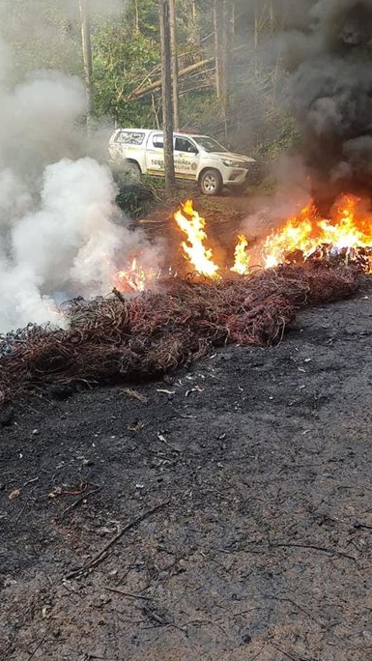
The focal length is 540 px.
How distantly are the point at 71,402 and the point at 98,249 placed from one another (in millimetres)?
4043

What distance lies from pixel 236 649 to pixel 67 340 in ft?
12.5

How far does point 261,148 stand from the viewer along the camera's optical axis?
1790 cm

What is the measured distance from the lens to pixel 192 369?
5.85 m

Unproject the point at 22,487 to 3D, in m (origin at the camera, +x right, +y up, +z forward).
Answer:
(-1.20, -1.15, 3.98)

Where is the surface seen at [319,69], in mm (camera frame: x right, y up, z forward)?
(2523, 4948, 10134)

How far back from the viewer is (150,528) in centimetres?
354

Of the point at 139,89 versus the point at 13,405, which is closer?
the point at 13,405

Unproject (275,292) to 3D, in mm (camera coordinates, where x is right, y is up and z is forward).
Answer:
(1248, 532, 7507)

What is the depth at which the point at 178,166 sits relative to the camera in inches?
609

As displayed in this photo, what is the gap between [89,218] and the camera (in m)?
8.76

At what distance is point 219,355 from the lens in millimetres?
6204

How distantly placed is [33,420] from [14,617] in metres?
2.16

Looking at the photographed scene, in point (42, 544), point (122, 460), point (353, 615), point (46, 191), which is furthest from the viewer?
point (46, 191)

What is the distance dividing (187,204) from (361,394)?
6.69 meters

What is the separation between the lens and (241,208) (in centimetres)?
1404

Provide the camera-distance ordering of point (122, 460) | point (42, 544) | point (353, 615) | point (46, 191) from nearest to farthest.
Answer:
1. point (353, 615)
2. point (42, 544)
3. point (122, 460)
4. point (46, 191)

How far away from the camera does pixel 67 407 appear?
5.11m

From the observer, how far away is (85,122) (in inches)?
450

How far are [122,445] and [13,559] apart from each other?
1.36 metres

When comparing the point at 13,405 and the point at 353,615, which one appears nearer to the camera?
the point at 353,615

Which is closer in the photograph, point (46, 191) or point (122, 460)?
point (122, 460)

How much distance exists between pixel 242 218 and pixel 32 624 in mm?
11237
